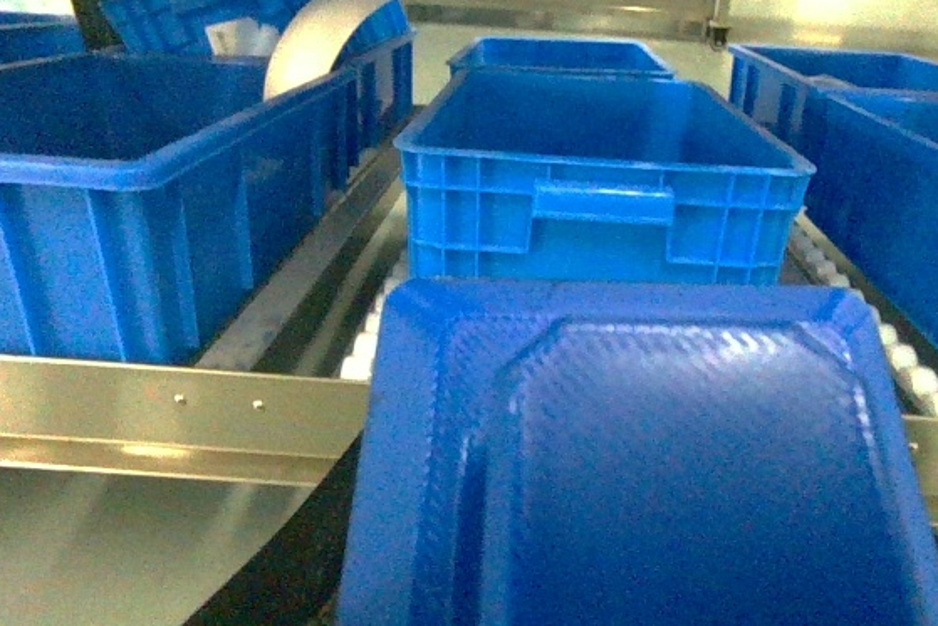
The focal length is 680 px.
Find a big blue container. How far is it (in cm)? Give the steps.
Pixel: (542, 177)
Edge pixels: (402, 172), (807, 181)
Size in the image = √((807 − 402)² + (181 − 172)²) = 405 px
Real size ≈ 29.7 cm
Depth = focal length × real size / size in the image = 680 × 29.7 / 405 = 49.9 cm
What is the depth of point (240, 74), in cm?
85.2
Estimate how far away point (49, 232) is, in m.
0.437
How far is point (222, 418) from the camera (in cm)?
48.4
